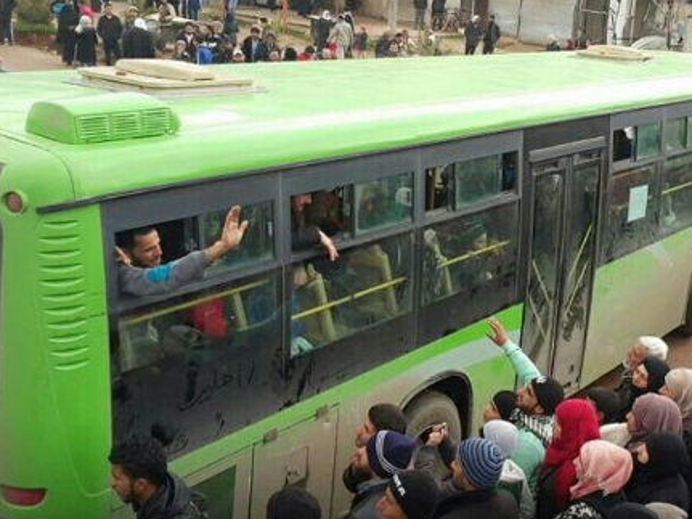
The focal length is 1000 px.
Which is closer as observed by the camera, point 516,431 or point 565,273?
point 516,431

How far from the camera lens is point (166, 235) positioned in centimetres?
432

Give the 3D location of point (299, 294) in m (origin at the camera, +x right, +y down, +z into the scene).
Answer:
(-0.23, 0.17, 4.97)

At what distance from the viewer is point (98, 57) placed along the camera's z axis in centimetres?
2347

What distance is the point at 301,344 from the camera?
198 inches

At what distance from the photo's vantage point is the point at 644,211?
823 centimetres

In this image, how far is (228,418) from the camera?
185 inches

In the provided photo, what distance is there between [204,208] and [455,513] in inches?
66.5

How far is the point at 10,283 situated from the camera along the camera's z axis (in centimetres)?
388

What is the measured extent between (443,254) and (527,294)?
1.20m

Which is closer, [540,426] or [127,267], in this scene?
[127,267]

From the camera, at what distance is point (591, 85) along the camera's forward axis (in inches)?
304

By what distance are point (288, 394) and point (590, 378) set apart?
12.7 ft

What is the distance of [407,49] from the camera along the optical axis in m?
26.8

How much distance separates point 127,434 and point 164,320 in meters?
0.49

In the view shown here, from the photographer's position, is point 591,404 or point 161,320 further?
point 591,404

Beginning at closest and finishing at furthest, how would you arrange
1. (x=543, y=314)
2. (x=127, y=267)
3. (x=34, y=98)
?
(x=127, y=267)
(x=34, y=98)
(x=543, y=314)

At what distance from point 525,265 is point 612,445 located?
2471 mm

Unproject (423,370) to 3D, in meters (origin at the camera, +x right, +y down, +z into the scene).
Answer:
(0.46, 0.66, 5.97)

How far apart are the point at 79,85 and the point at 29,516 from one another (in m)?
2.41

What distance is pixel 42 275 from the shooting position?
386 cm

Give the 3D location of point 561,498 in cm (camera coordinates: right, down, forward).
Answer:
(102, 113, 469)

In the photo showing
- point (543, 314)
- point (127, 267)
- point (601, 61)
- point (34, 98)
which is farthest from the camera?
point (601, 61)
